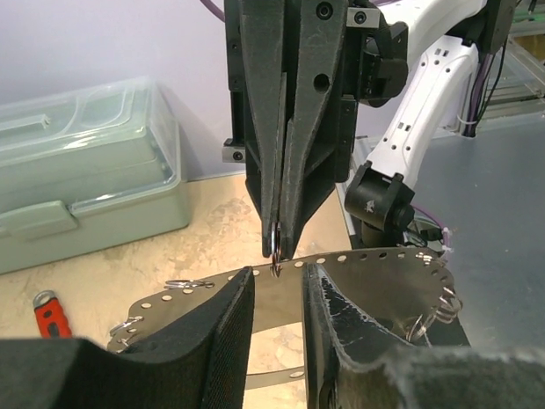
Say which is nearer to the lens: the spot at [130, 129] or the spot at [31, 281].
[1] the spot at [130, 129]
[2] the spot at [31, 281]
1
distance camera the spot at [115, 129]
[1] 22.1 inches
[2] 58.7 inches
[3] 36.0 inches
1
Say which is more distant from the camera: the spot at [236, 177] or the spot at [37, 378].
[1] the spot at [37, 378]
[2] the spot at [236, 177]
2
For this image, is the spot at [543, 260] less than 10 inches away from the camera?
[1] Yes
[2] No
2
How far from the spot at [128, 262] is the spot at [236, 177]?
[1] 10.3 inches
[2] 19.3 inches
1
